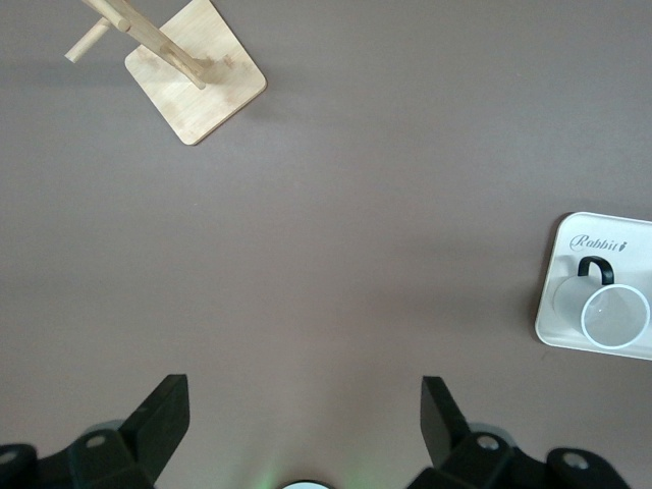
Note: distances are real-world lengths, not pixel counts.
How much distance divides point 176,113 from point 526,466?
0.636 meters

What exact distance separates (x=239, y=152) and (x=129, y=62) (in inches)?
8.31

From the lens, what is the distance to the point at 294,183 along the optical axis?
2.047 feet

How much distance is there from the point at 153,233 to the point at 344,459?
0.510m

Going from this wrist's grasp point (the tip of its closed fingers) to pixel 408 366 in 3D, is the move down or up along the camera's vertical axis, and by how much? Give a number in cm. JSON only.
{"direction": "down", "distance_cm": 13.5}

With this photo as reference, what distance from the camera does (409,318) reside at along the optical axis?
0.651 m

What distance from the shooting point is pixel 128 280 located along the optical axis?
656mm

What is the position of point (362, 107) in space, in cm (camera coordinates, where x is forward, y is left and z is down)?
(60.3, -5.0, -21.6)

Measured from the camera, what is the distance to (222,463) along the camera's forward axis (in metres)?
0.703

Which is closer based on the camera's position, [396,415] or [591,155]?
[591,155]

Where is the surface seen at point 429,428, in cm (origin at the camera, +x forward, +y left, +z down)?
(13.5, -3.4, 6.2)

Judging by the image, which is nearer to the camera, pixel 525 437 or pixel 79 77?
pixel 79 77

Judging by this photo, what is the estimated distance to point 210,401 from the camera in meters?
0.685

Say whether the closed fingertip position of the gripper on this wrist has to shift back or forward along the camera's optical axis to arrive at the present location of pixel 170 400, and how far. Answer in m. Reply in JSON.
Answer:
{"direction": "back", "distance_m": 0.028}

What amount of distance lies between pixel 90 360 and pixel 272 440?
347mm

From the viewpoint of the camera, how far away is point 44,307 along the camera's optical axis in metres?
0.667

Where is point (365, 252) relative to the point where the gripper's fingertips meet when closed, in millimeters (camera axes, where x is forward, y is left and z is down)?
(472, -68, -57)

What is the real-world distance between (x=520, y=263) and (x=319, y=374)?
37.7 centimetres

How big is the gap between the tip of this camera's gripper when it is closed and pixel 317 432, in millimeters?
584

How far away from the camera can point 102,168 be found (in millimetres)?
629

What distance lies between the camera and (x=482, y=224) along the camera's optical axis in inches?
24.58

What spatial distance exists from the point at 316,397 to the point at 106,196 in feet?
1.585

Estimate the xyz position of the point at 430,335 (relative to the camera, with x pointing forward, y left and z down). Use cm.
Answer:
(65.4, -16.8, 14.4)

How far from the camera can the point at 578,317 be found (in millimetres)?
565

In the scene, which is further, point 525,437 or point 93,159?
point 525,437
